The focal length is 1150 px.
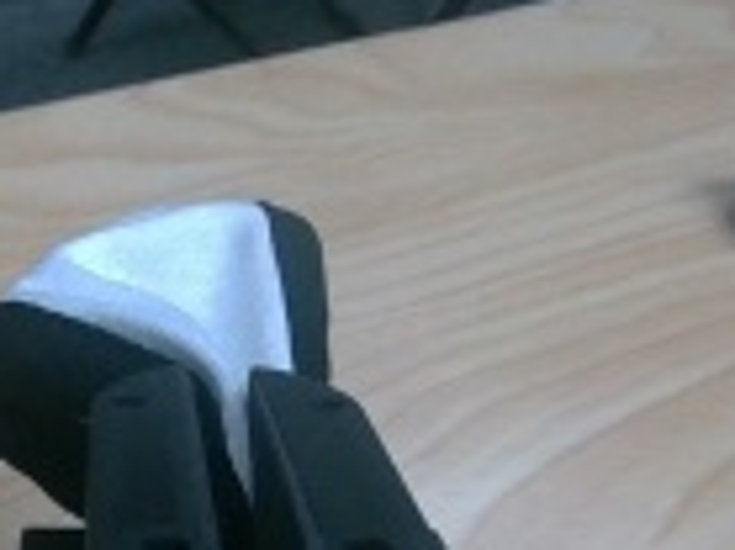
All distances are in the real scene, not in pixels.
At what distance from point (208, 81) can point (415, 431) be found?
0.350 ft

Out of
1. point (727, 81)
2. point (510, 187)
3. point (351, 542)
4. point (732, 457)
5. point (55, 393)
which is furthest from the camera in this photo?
point (727, 81)

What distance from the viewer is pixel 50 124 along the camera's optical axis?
0.247 m

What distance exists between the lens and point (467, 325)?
242 millimetres

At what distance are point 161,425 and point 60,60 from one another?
4.651ft

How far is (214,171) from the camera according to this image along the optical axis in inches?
9.94

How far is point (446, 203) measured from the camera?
10.55 inches

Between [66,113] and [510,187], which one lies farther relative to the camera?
[510,187]

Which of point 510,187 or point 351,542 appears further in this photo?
point 510,187

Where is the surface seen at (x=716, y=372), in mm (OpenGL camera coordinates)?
(69, -21, -254)

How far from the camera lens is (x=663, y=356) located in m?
0.253

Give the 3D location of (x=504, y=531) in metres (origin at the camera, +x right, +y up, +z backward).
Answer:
(0.023, -0.045, -0.207)

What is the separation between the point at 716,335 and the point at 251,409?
181 mm

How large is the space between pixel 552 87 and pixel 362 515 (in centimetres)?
24.8

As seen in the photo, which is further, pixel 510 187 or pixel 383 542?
pixel 510 187

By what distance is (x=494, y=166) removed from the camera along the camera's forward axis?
0.284 m

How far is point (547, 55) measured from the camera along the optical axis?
0.328 m

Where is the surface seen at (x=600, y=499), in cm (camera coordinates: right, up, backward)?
(4.1, -4.1, -21.9)

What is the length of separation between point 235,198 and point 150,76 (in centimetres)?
124.2

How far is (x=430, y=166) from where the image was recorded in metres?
0.277

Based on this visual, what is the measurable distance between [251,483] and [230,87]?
0.192 metres

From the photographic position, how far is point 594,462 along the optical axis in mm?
225

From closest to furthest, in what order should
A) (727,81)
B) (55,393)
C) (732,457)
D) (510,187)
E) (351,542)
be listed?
(351,542) < (55,393) < (732,457) < (510,187) < (727,81)
